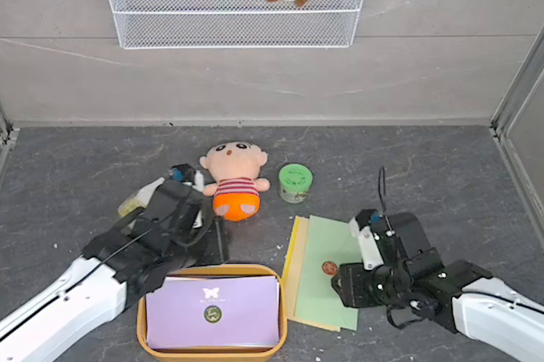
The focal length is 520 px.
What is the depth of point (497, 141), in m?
1.234
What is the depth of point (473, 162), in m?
1.162
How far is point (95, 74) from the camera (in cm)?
116.0
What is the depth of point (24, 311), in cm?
49.8
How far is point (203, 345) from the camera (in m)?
0.885
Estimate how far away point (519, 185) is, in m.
1.167
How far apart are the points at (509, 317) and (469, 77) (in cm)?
74.8
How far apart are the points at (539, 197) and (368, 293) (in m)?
0.618
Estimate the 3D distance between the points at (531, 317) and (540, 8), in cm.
75.1
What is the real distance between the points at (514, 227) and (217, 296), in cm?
62.7
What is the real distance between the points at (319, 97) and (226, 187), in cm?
34.4
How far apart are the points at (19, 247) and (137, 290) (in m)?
0.545
